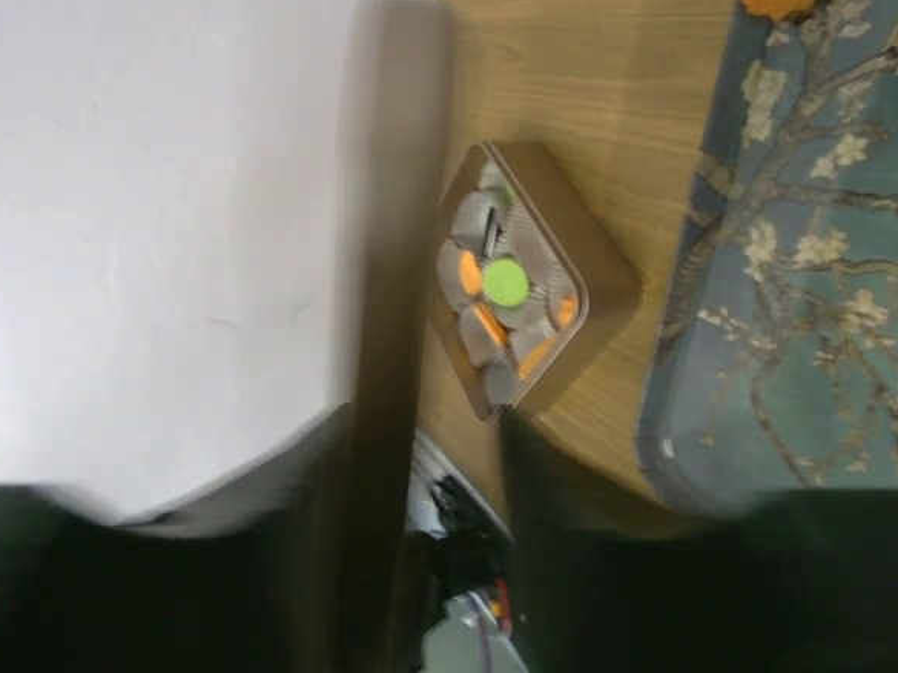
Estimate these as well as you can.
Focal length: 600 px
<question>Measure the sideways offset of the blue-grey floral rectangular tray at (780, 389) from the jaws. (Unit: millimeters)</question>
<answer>For the blue-grey floral rectangular tray at (780, 389): 203mm to the right.</answer>
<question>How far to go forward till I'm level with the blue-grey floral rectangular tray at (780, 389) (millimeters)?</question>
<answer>About 97mm, forward only.</answer>
